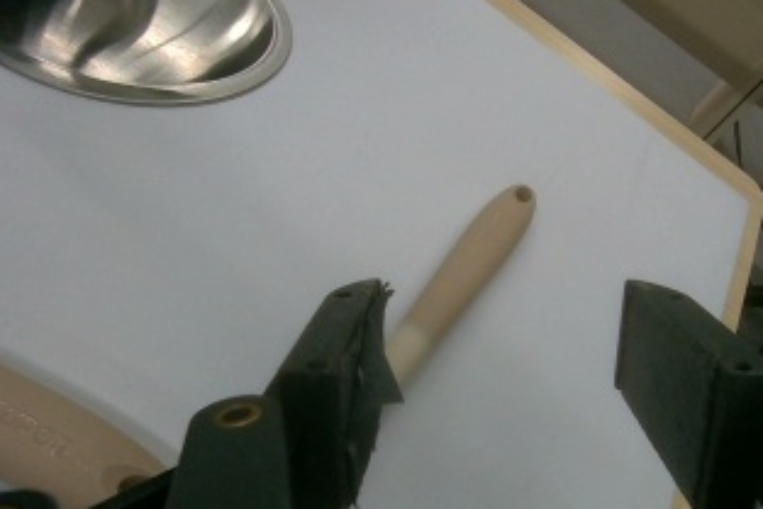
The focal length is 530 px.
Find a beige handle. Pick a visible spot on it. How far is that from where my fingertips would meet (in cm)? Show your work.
Where the fingertips would meet: pixel (494, 312), depth ~ 11.2 cm
Beige handle: pixel (486, 242), depth ~ 24.4 cm
Ahead = object depth - fingertip depth = 24.4 - 11.2 = 13.2 cm
Right of the fingertips ~ 0.6 cm
Down from the fingertips ~ -2.5 cm
Straight-line distance = sqrt(ahead**2 + right**2 + down**2) = sqrt(13.2**2 + 0.6**2 + (-2.5)**2) = 13.4 cm
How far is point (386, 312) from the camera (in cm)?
22.3
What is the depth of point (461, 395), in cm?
21.6
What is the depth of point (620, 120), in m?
0.390
